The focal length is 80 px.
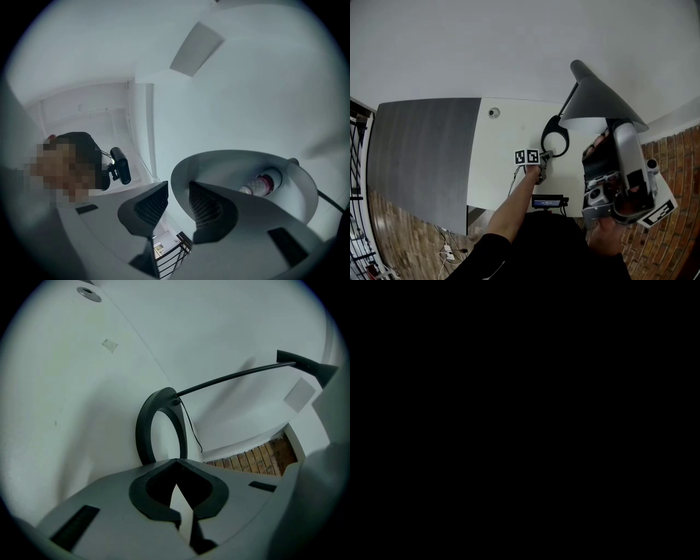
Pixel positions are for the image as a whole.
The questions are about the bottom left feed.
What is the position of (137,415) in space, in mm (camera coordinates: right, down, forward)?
(-48, -5, 101)

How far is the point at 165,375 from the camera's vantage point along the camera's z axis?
241mm

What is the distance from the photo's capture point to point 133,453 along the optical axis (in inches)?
3.12

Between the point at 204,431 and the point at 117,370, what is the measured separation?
0.469 metres

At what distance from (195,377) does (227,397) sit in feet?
0.559

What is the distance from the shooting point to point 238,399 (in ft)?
1.023

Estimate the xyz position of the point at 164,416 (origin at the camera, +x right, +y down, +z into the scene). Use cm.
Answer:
(-2.0, -0.6, 15.3)

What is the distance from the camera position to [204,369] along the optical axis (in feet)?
0.752

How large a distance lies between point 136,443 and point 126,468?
1.12 inches

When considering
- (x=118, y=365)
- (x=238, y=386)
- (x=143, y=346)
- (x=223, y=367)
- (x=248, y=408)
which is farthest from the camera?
(x=248, y=408)

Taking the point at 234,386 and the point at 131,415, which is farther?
the point at 234,386

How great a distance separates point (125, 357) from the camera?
0.327ft

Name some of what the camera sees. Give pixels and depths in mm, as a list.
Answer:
- thin stem (229, 378): 137 mm

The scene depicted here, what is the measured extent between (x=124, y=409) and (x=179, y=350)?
0.218 metres

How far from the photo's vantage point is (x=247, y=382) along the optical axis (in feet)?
0.814

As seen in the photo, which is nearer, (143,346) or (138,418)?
(138,418)

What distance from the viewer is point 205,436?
443 mm

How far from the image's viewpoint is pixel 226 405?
0.342m
